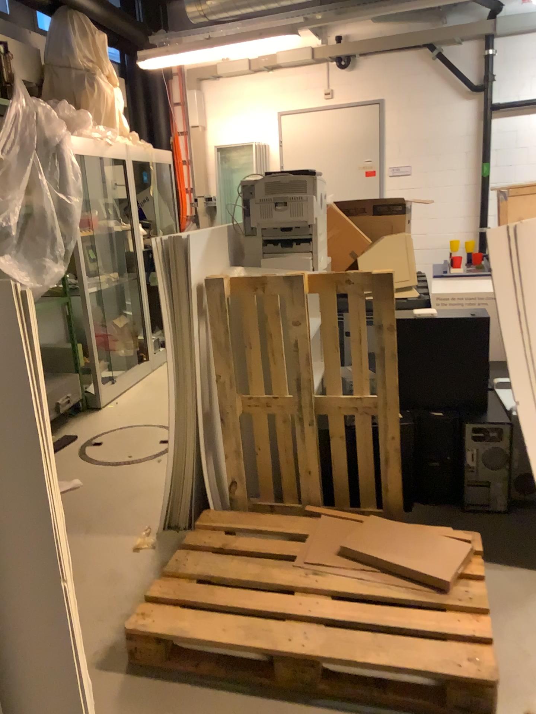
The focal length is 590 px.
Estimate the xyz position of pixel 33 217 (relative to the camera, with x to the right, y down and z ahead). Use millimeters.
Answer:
(-1498, -846, 3801)

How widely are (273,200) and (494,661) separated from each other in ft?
7.00

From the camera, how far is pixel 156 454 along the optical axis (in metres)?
3.65

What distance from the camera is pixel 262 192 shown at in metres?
2.94

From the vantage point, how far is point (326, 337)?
8.28 ft

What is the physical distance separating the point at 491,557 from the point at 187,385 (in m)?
1.50

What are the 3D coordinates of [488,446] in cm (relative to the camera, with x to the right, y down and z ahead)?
(103, 45, 274)

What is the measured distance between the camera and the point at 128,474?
3418 mm

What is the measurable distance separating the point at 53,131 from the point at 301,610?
134 inches

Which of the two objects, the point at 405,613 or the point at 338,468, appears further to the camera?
the point at 338,468

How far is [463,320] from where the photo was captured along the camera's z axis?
109 inches

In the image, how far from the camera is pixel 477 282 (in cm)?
394

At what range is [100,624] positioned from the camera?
87.8 inches

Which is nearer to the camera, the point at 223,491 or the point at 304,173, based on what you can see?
the point at 223,491

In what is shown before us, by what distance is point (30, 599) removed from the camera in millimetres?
1261

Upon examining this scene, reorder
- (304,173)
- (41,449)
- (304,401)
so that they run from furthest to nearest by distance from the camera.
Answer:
(304,173) → (304,401) → (41,449)

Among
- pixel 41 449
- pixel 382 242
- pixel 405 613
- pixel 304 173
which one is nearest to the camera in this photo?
pixel 41 449

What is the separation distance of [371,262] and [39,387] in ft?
9.76

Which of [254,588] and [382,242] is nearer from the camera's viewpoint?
[254,588]

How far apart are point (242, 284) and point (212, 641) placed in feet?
4.71

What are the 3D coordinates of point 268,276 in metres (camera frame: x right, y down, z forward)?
(0.01, -0.33, 2.64)

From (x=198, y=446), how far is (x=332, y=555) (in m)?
0.84

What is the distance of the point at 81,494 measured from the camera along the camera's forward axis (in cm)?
326
